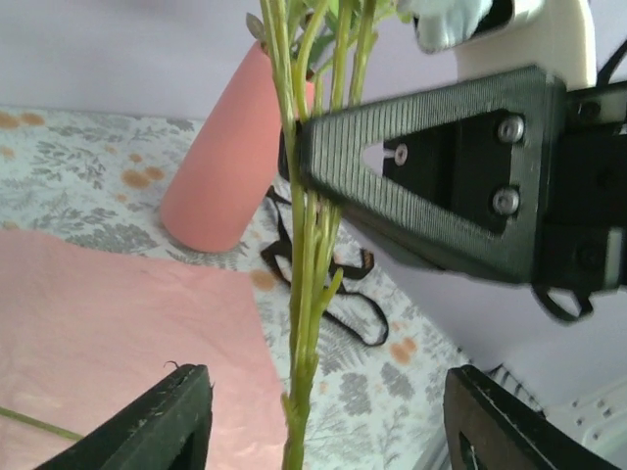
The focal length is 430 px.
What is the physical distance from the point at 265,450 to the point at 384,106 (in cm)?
42.1

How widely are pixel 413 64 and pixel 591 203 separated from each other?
76.1cm

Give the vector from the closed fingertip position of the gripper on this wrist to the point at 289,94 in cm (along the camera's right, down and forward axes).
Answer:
(-0.9, -6.9, 0.9)

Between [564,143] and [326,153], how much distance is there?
8.2 cm

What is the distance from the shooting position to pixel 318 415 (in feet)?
1.656

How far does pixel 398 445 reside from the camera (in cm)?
53.8

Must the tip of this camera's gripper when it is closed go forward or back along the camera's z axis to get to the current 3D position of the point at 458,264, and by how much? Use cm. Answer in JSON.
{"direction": "forward", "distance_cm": 2.9}

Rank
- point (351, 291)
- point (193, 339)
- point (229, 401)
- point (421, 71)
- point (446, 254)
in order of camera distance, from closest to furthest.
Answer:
point (446, 254) < point (229, 401) < point (193, 339) < point (351, 291) < point (421, 71)

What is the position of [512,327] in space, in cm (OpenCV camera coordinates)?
(37.5, 17.4, 78.8)

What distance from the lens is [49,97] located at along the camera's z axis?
62.8 centimetres

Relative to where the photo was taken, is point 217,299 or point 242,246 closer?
point 217,299

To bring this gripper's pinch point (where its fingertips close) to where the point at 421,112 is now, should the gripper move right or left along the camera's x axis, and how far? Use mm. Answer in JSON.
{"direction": "right", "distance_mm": 25}

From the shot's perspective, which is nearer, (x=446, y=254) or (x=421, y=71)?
(x=446, y=254)

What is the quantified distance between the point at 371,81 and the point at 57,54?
553mm

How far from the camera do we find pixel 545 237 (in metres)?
0.128

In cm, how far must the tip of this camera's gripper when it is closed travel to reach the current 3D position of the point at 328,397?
47.0

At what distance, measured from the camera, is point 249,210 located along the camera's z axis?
57.4 centimetres

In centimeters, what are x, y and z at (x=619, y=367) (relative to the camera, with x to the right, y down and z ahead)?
(51.6, 22.3, 69.8)

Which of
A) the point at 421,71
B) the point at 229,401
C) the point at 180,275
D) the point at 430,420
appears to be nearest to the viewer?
the point at 229,401

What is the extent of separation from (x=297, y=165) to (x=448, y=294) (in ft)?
2.644

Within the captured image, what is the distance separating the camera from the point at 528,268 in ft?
0.411

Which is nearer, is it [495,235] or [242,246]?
[495,235]

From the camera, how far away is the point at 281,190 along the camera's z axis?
0.833 meters

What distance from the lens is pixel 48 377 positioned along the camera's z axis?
0.375 m

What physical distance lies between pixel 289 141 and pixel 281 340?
484 mm

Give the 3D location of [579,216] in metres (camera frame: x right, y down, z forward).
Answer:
(0.081, -0.006, 0.126)

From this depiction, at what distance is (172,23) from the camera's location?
0.671 metres
